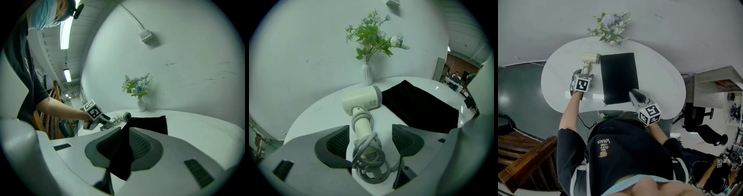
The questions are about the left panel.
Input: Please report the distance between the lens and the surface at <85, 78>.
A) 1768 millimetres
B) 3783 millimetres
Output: A) 1768 millimetres
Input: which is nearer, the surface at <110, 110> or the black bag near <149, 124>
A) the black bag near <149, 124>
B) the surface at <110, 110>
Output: A) the black bag near <149, 124>
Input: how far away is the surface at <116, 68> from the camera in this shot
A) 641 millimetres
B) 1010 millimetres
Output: A) 641 millimetres
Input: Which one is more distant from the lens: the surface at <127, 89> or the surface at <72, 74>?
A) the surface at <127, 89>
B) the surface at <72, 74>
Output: B) the surface at <72, 74>
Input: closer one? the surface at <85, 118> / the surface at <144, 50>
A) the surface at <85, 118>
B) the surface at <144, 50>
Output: A) the surface at <85, 118>
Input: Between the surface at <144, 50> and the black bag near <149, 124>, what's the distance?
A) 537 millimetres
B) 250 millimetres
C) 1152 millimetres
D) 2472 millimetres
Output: A) 537 millimetres
